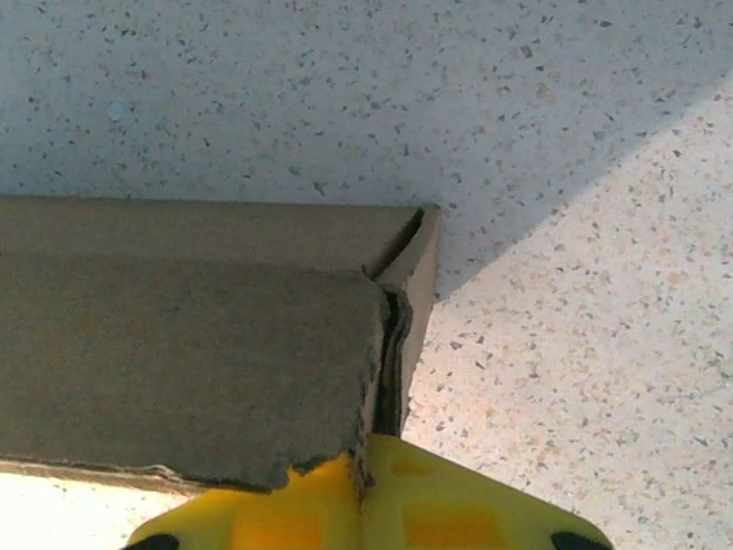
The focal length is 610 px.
Which one's further back, the spot at pixel (14, 345) or the spot at pixel (13, 521)?
Answer:
spot at pixel (13, 521)
closest to cam between the spot at pixel (435, 469) and the spot at pixel (233, 154)?
Answer:
spot at pixel (435, 469)
From this vantage point, how far off is the spot at pixel (706, 412) in millimetres? Leave out the unit.
Answer:
228
what is distance of the spot at pixel (547, 182) to the camera
I need it in millimetres. Leave out the unit.
Answer:
224
Looking at this photo, what's the depth of the spot at pixel (590, 174) in millimetres? Leave out the unit.
Answer:
221
How far is the spot at pixel (233, 154) to the spot at pixel (14, 345) in millimetres? Leave out the unit.
Answer:
158
